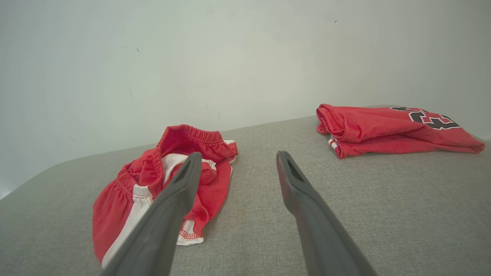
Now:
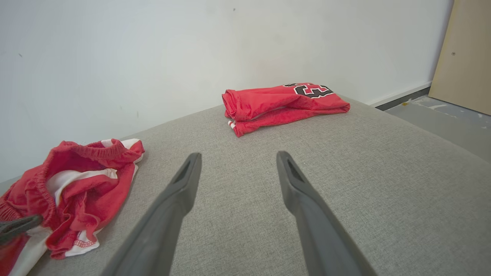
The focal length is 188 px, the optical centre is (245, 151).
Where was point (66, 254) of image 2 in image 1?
hidden
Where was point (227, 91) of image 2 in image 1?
[322, 105]
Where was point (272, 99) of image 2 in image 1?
[389, 124]
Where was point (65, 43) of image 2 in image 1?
[175, 43]
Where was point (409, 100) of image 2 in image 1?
out of view
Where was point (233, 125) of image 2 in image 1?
[335, 144]
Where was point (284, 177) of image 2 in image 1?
on the gripper
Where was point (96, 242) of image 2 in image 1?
[201, 237]
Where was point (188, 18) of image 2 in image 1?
[288, 28]
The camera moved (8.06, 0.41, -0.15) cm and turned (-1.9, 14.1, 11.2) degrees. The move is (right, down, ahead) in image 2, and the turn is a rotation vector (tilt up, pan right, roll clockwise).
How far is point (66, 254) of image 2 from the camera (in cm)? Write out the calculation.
Match in image 1: hidden, so can't triangulate
Depth ≈ 19.2 cm
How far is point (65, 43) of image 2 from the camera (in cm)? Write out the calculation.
Match in image 1: (175, 43)
Lens distortion: too large to triangulate
Depth ≈ 46.1 cm
